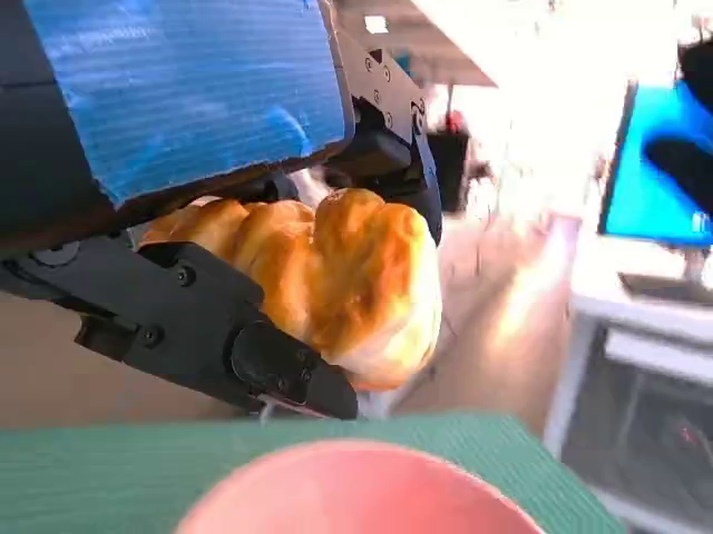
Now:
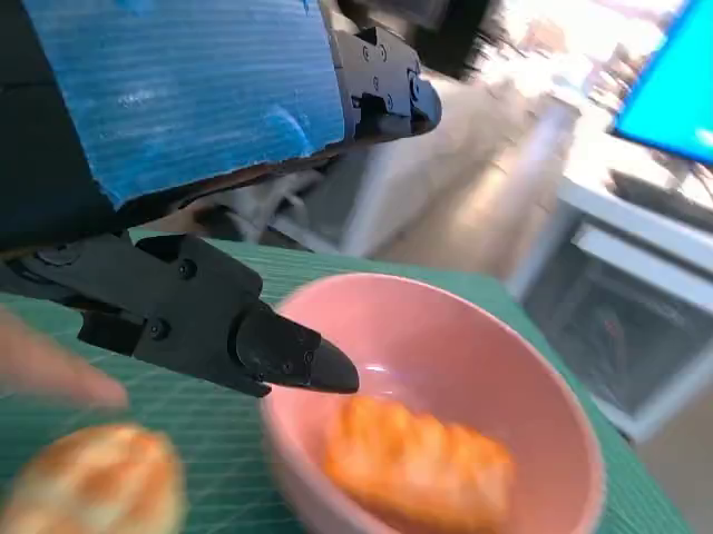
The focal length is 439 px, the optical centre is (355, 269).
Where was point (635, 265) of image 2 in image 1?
[681, 364]
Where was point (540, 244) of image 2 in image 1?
[572, 358]
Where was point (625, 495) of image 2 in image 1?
out of view
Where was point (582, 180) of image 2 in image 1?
[591, 286]
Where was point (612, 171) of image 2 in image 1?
[619, 274]
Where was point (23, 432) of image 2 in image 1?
out of view
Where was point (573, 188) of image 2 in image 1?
[583, 295]
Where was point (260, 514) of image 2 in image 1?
out of view
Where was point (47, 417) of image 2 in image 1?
out of view
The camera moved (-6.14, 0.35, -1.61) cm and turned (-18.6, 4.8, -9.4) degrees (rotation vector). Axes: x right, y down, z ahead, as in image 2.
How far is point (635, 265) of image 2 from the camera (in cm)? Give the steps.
Match in image 1: (681, 364)
Lens distortion: small
With the camera's turn undone = (681, 364) rotated by (18.6, -4.8, 9.4) degrees = (611, 264)
Disparity in x = 611 − 635 = -24 px
Pixels from centre = 611 − 355 = 256 px
Depth = (focal length × move right − pixels from centre × move ahead) ÷ disparity = (439 × (-6.14) − 256 × (-1.61)) ÷ (-24) = (-2695.46 − (-412.16)) ÷ (-24) = -2283.3 ÷ (-24) = 95.1 cm
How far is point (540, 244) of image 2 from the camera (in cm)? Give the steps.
Match in image 1: (572, 358)
Lens distortion: small
With the camera's turn undone = (572, 358) rotated by (18.6, -4.8, 9.4) degrees = (519, 243)
Disparity in x = 519 − 540 = -21 px
Pixels from centre = 519 − 355 = 164 px
Depth = (focal length × move right − pixels from centre × move ahead) ÷ disparity = (439 × (-6.14) − 164 × (-1.61)) ÷ (-21) = (-2695.46 − (-264.04)) ÷ (-21) = -2431.42 ÷ (-21) = 115.8 cm
